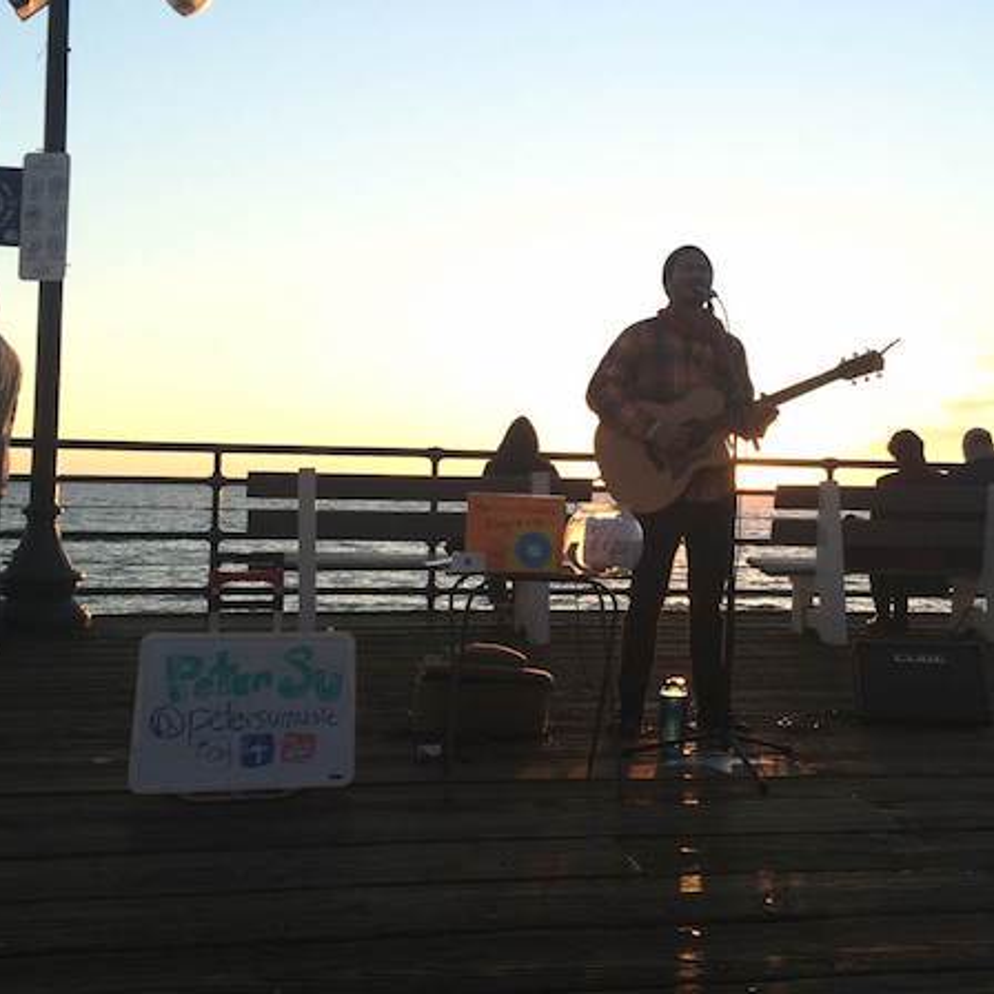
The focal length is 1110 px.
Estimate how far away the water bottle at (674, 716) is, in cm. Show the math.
Opposite edges: (674, 674), (674, 758)
True span ≈ 32.0 cm
Apparent span = 758 − 674 = 84 px
Distance from the camera = focal length × true span / apparent span = 1110 × 32.0 / 84 = 422.9 cm
